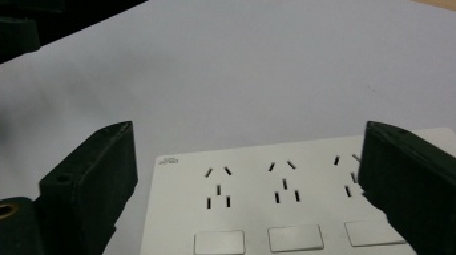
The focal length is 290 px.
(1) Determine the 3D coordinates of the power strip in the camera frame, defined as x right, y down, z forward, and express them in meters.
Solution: [0.024, 0.058, 0.179]
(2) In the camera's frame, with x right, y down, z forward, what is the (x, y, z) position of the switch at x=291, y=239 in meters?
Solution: [0.040, 0.070, 0.163]
